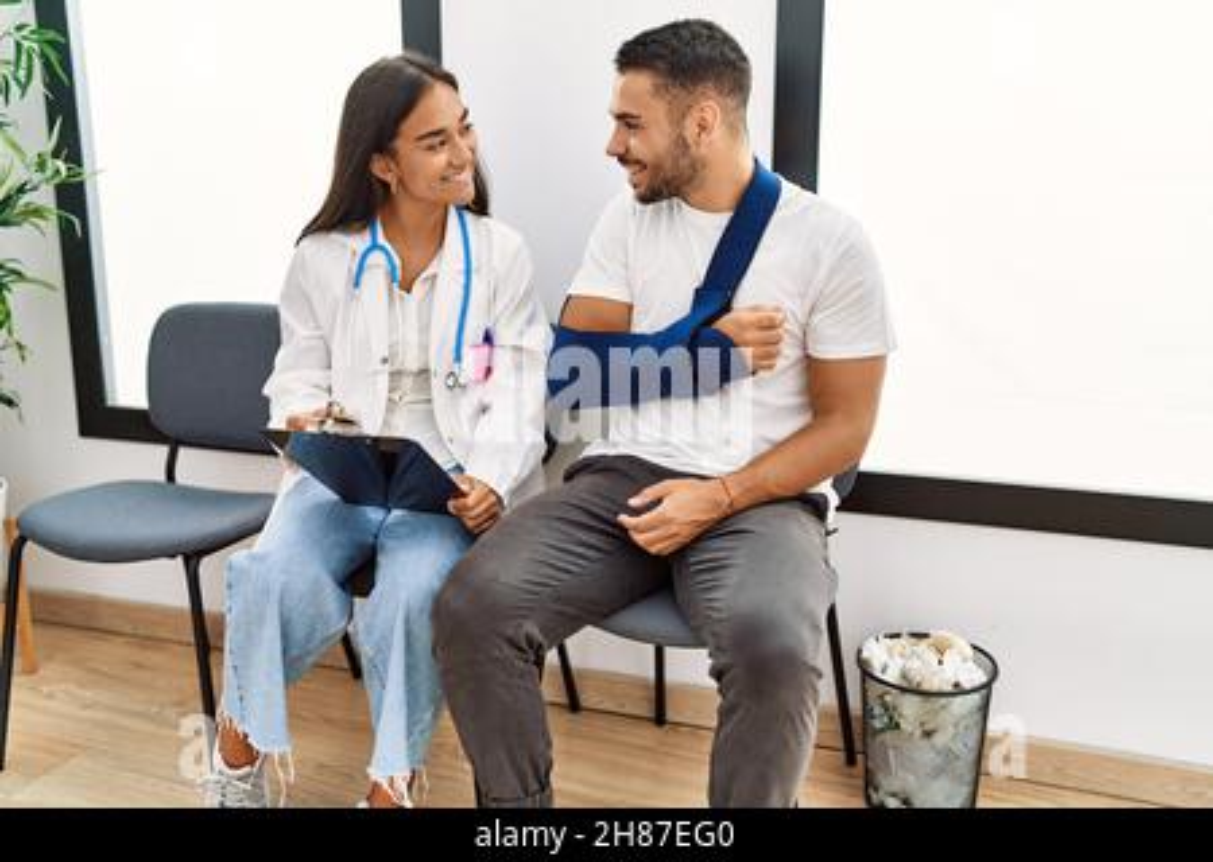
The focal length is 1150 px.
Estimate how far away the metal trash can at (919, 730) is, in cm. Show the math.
Edges: (926, 632), (926, 807)
Actual span ≈ 30.0 cm
Span in the image = 807 − 632 = 175 px
Depth = focal length × actual span / span in the image = 1150 × 30.0 / 175 = 197.1 cm
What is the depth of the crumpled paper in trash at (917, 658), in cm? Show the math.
Edges: (859, 658), (980, 658)
Actual span ≈ 21.1 cm
Span in the image = 980 − 859 = 121 px
Depth = focal length × actual span / span in the image = 1150 × 21.1 / 121 = 200.5 cm
